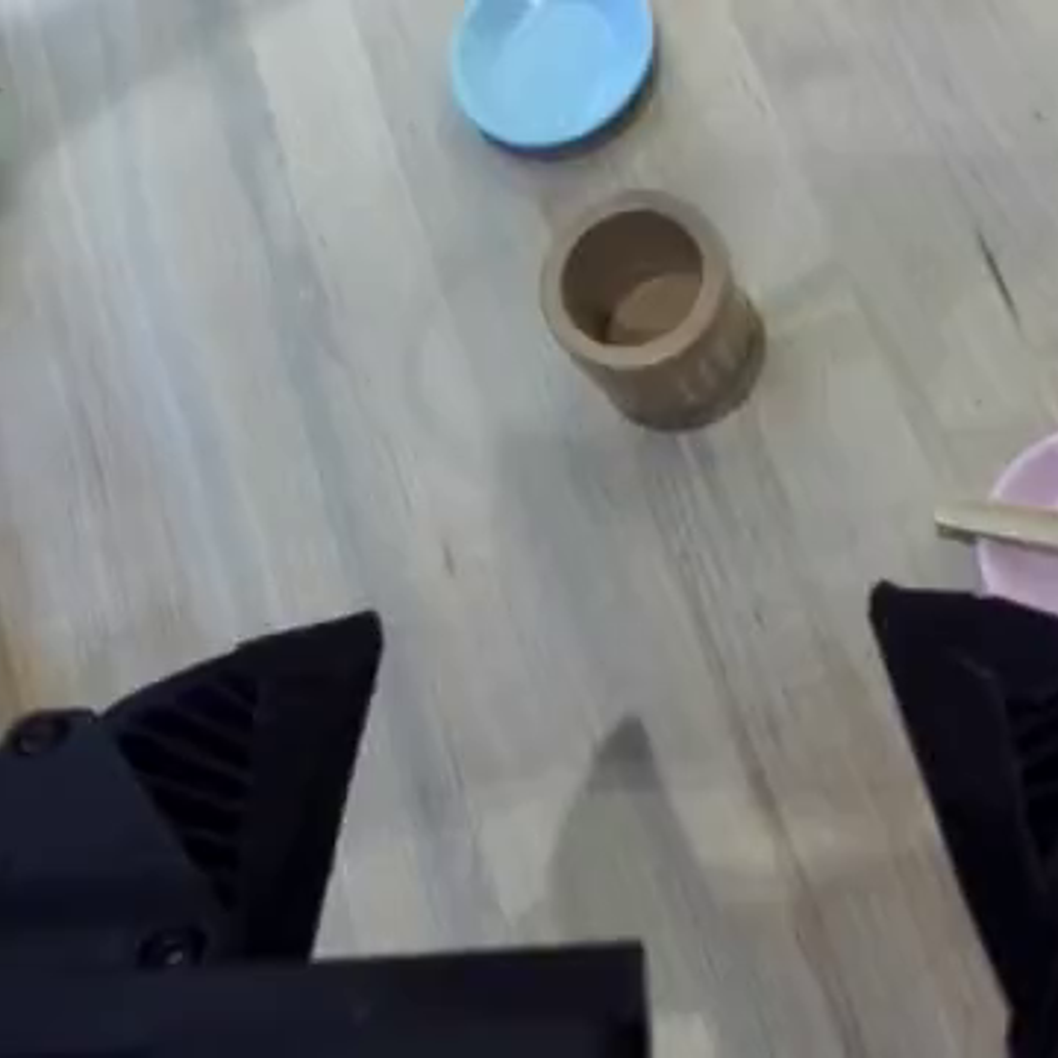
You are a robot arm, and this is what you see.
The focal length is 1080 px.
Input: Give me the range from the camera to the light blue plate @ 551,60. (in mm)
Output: The light blue plate @ 551,60 appears at a camera distance of 403mm.
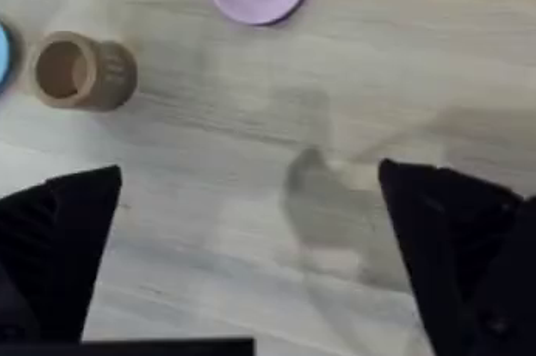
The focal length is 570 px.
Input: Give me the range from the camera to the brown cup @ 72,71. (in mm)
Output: The brown cup @ 72,71 appears at a camera distance of 462mm.
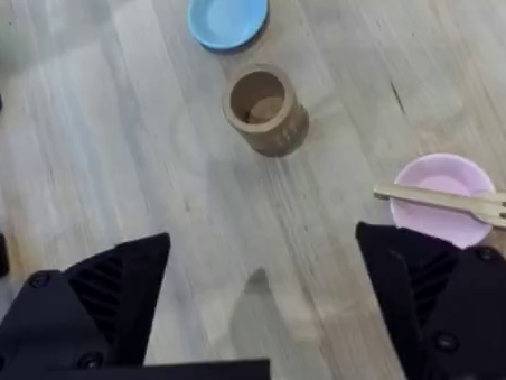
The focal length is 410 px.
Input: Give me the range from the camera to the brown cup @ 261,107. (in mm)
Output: The brown cup @ 261,107 appears at a camera distance of 359mm.
